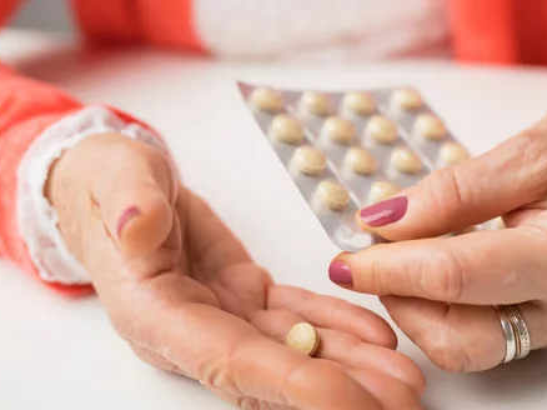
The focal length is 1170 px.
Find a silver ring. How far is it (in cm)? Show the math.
Location: (507, 334)
Edges: (502, 306), (512, 359)
Size in pixels = √((512 − 502)² + (359 − 306)²) = 54 px
Actual size ≈ 2.0 cm
Distance from the camera = focal length × actual size / size in pixels = 1170 × 2.0 / 54 = 43.3 cm
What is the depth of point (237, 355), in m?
0.41
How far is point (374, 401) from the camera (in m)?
0.40
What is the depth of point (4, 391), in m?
0.45
